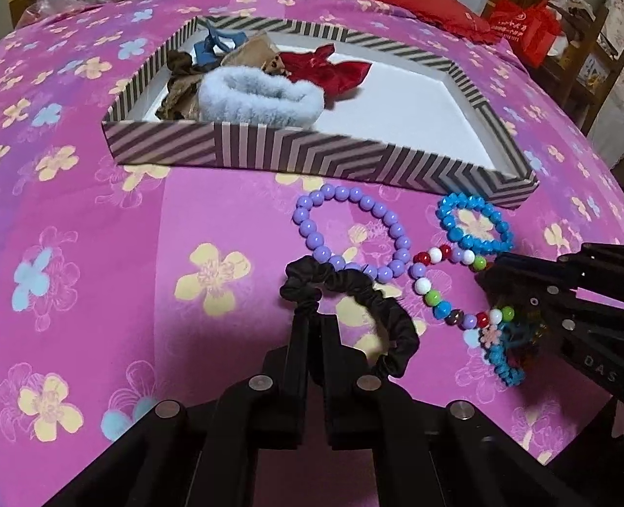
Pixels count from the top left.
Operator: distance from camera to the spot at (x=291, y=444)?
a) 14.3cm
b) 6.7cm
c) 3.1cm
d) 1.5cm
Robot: b) 6.7cm
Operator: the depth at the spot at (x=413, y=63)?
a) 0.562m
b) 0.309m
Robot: b) 0.309m
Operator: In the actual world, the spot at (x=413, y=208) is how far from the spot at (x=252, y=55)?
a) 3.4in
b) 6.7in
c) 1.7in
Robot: b) 6.7in
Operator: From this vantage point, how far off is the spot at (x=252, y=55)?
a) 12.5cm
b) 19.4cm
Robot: b) 19.4cm
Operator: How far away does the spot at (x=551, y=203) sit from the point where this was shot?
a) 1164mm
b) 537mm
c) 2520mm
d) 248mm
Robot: d) 248mm
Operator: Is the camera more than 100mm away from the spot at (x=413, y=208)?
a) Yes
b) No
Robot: a) Yes
